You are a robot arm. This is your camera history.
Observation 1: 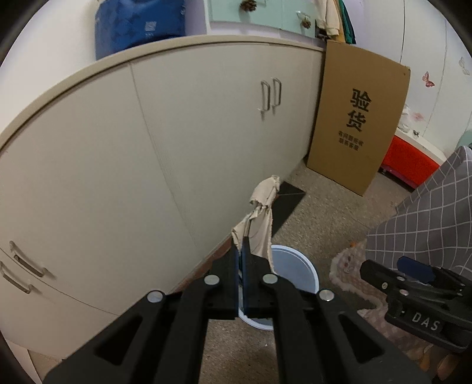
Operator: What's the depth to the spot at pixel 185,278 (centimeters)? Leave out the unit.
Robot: 65.2
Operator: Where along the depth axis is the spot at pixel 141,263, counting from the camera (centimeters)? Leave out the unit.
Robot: 41.1
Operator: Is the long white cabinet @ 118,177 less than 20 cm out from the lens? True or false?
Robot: False.
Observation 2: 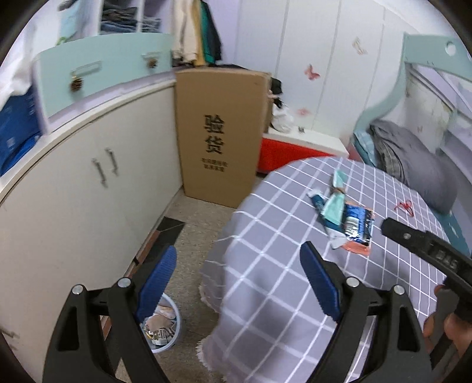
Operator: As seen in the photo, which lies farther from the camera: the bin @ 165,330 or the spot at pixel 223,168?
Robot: spot at pixel 223,168
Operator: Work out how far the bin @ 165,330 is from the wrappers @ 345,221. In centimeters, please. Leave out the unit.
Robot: 76.7
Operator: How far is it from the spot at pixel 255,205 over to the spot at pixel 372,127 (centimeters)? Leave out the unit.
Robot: 150.2
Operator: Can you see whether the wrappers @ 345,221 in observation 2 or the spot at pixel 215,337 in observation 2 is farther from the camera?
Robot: wrappers @ 345,221 in observation 2
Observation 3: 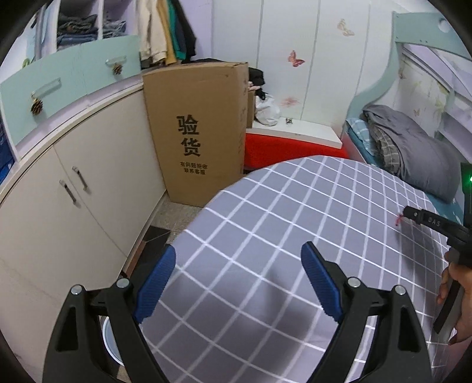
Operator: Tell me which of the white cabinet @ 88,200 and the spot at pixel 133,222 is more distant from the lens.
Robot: spot at pixel 133,222
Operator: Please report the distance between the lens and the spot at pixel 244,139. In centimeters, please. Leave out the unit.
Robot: 104.1
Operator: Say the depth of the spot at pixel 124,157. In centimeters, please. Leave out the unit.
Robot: 68.6
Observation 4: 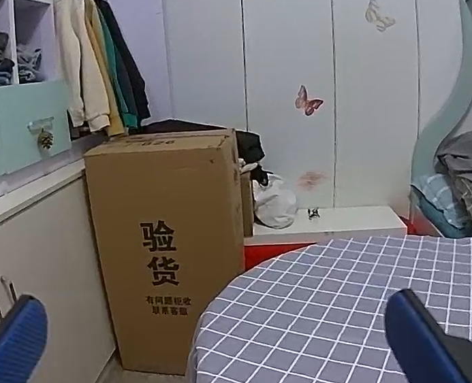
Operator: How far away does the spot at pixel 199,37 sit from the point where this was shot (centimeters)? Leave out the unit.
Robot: 179.4
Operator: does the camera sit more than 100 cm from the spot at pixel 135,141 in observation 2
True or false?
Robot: False.
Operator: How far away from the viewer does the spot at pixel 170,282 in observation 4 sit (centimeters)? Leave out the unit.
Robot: 132.4
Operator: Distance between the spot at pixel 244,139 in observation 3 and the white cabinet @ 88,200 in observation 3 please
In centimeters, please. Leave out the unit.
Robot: 87.5
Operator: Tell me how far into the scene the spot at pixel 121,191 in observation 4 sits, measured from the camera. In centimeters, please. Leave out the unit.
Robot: 125.0
